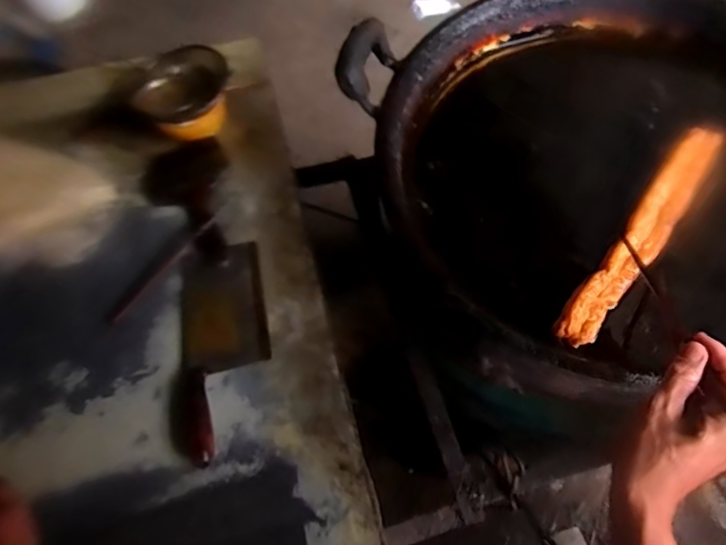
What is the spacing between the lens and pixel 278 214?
2.551 ft

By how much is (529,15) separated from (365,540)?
29.88 inches

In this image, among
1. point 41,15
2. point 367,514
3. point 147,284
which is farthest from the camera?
point 41,15

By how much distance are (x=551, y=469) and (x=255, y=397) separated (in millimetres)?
442

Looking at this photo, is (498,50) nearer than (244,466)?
No

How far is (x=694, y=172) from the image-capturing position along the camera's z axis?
69.2cm

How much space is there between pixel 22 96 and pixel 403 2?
2.067m

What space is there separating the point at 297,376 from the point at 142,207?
366mm

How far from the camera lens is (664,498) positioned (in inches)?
15.54

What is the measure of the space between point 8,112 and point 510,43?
2.605 feet

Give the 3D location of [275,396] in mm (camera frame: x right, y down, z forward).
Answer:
(-106, 150, 668)

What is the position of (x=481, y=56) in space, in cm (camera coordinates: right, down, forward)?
(17.9, -32.7, 82.7)

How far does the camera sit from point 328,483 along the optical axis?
62.1 centimetres

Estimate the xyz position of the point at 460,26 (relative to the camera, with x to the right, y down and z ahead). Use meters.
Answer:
(0.141, -0.357, 0.793)

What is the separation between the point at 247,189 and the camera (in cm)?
85.1

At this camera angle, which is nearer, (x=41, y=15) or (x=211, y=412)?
(x=211, y=412)

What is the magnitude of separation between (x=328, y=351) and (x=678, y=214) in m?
0.462

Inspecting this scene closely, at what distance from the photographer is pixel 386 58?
0.759 metres

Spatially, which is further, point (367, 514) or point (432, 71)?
point (432, 71)

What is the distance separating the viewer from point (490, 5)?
2.605ft

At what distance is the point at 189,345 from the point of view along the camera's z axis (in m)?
0.708

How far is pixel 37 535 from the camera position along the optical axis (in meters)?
0.608

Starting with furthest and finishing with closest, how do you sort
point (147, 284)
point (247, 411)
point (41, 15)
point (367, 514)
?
point (41, 15), point (147, 284), point (247, 411), point (367, 514)
